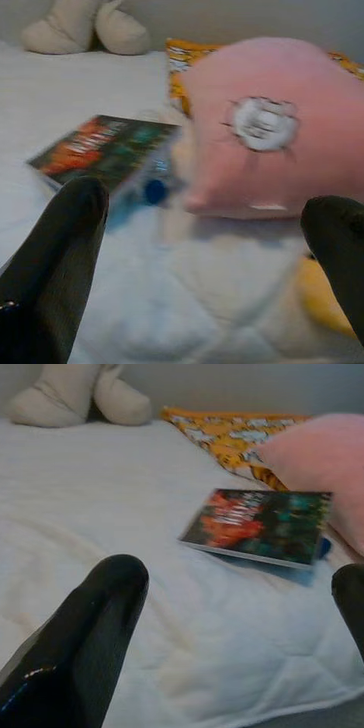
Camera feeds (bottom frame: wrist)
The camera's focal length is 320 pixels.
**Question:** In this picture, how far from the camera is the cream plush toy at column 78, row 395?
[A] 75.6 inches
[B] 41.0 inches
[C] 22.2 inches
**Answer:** B

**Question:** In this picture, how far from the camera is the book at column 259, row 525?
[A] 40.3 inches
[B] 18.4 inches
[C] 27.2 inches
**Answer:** B

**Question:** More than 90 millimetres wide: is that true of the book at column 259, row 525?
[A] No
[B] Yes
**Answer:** B

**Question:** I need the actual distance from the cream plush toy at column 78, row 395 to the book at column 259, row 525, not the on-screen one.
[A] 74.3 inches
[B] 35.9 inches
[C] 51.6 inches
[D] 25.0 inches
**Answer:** B

